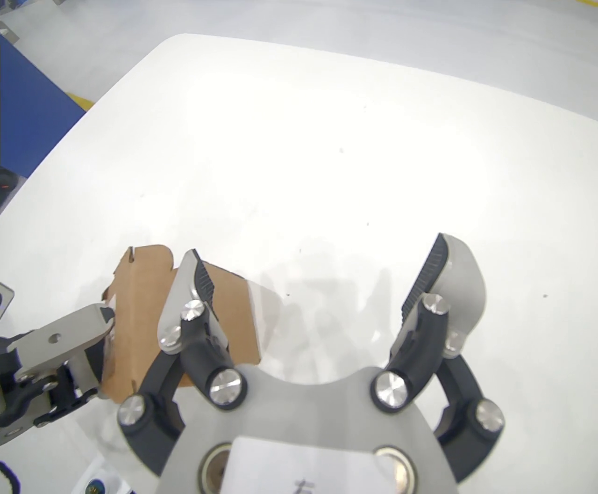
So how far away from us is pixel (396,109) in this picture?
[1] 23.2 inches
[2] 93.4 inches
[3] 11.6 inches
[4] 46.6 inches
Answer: [3] 11.6 inches
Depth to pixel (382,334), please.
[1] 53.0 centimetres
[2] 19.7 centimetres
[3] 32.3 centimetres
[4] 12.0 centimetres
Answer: [2] 19.7 centimetres
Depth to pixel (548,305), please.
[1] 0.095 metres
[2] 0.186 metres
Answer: [2] 0.186 metres
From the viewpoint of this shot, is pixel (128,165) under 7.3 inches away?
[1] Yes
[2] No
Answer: [2] No
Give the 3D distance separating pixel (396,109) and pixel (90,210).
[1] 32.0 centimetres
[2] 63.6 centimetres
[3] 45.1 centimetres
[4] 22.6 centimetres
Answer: [3] 45.1 centimetres
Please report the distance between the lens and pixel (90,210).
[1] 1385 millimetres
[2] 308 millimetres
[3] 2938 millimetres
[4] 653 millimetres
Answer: [2] 308 millimetres
